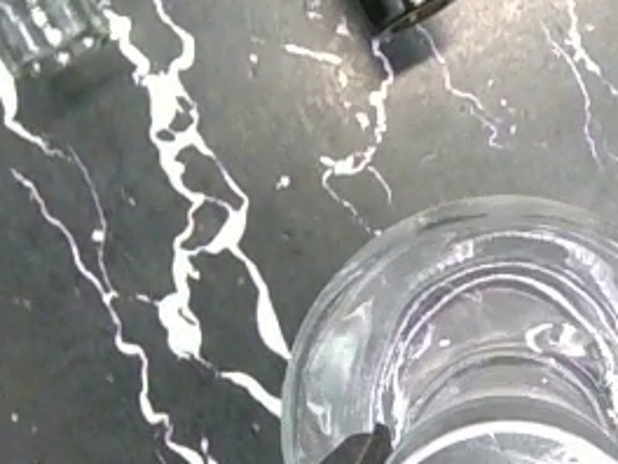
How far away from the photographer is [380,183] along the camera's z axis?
1.096 ft

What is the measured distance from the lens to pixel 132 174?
0.341 meters

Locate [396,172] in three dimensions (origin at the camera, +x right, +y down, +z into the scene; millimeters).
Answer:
(30, -19, 333)

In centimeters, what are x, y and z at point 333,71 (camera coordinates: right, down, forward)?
(1.0, -5.1, 33.4)

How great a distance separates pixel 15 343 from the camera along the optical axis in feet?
1.136

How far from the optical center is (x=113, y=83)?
34.0 centimetres

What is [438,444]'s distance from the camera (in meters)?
0.108

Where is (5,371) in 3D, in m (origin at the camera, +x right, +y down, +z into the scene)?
(-0.094, 0.046, 0.347)

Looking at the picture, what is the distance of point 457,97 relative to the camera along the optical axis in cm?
33.1

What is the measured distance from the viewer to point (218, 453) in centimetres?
34.2

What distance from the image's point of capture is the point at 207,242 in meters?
0.340

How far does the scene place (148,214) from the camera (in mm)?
341
